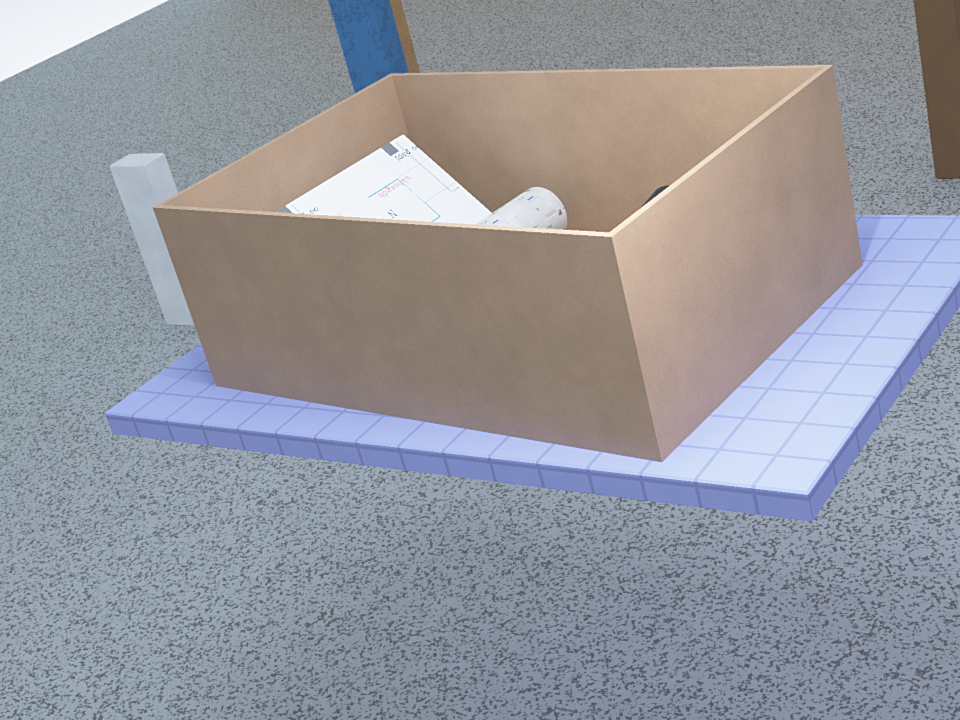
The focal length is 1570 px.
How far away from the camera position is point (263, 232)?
158.3 cm

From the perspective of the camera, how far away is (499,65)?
5039 mm

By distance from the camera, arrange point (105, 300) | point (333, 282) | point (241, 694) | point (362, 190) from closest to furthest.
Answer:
point (333, 282) → point (362, 190) → point (241, 694) → point (105, 300)

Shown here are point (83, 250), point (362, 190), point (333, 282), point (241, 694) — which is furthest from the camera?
point (83, 250)

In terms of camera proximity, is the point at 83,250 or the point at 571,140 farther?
the point at 83,250

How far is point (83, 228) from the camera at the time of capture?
455.8 cm

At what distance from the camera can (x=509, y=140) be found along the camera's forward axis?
1.86 meters

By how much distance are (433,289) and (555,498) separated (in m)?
1.17

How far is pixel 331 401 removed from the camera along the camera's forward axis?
1.65 m

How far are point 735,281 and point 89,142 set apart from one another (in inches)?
170.63

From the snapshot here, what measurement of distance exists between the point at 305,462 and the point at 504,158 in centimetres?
117.9

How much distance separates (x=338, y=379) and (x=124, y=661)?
1.04 metres

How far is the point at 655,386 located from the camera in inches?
53.98

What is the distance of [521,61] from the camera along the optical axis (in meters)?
5.02

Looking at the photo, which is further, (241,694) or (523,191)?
(241,694)

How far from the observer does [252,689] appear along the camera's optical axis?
7.602 ft

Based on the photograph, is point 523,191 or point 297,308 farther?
point 523,191

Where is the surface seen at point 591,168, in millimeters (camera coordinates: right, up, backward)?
(128, 219, -1804)

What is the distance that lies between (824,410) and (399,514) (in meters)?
1.36

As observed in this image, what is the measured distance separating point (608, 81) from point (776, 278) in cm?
34.4

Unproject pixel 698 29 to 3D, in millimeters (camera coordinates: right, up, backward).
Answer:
(674, 1019, -4855)

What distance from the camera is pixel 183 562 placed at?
2698 mm

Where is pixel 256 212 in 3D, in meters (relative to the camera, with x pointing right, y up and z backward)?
(-0.224, 0.148, -1.580)
